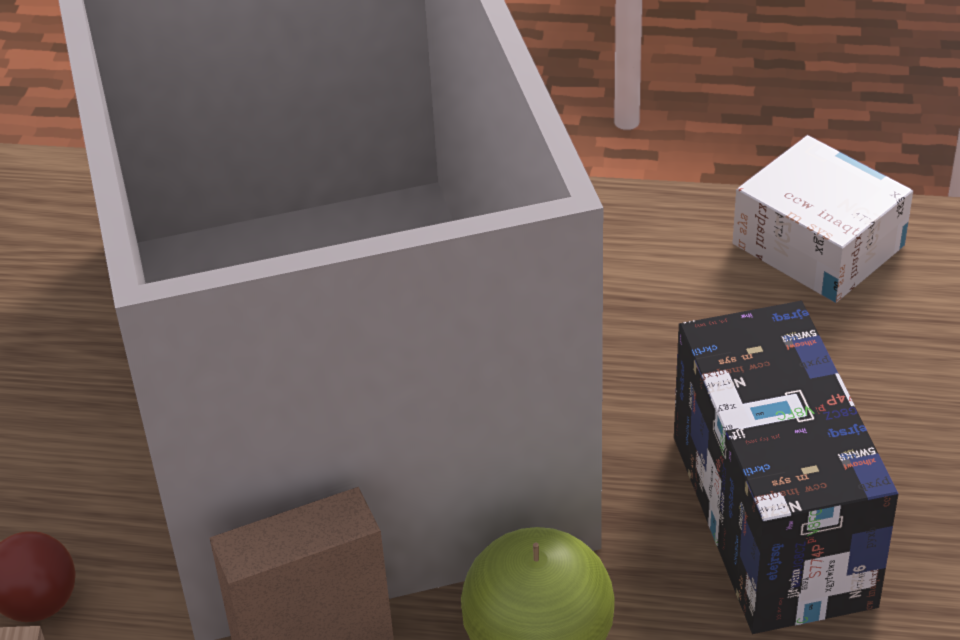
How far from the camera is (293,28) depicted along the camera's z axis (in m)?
1.036

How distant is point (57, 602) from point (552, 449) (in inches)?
9.61

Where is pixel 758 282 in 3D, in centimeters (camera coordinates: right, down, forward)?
(15.5, -2.1, 106.7)

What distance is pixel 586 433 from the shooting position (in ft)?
2.873

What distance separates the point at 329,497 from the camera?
0.843 metres

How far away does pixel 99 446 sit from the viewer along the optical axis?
999 mm

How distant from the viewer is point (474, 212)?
1.032 meters

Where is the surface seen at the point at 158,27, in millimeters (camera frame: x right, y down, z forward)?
(-170, -154, 1014)

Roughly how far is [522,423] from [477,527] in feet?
0.225

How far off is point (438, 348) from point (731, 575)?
0.665 feet

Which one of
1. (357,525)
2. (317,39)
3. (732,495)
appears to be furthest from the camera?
(317,39)

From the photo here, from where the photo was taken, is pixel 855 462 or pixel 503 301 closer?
pixel 503 301

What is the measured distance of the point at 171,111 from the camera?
105.2 centimetres

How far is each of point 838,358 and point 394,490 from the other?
0.283m

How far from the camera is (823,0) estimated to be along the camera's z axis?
232.0 centimetres

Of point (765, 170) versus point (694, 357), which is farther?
point (765, 170)

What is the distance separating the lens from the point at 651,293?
1065 mm
